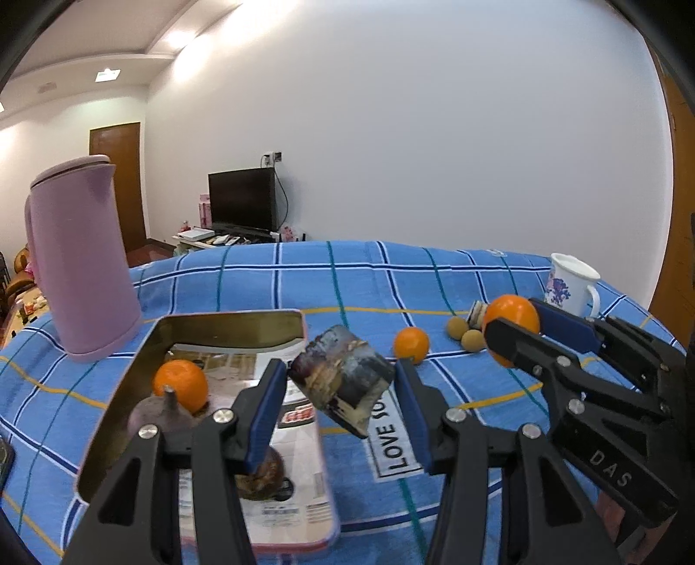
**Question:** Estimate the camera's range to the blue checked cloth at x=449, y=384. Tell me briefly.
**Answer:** Approximately 219 millimeters.

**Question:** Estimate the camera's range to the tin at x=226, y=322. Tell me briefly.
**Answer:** Approximately 237 millimeters.

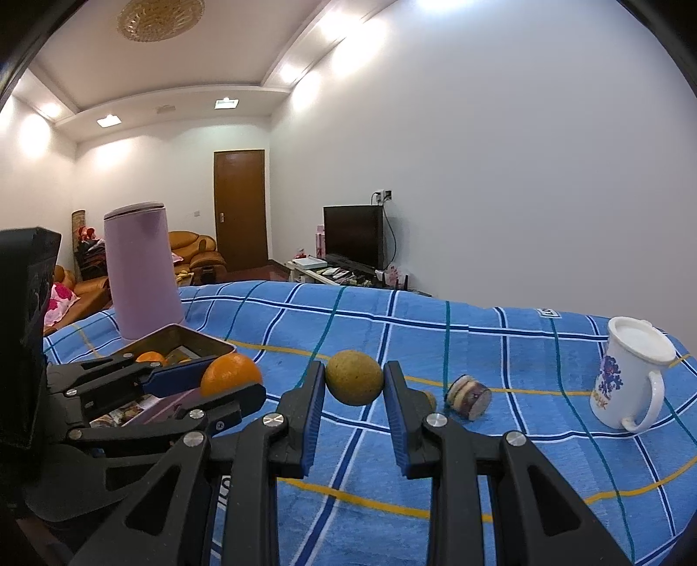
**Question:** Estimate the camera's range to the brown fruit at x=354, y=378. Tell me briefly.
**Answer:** Approximately 108 millimeters.

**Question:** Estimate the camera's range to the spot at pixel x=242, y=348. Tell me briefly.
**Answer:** Approximately 344 millimeters.

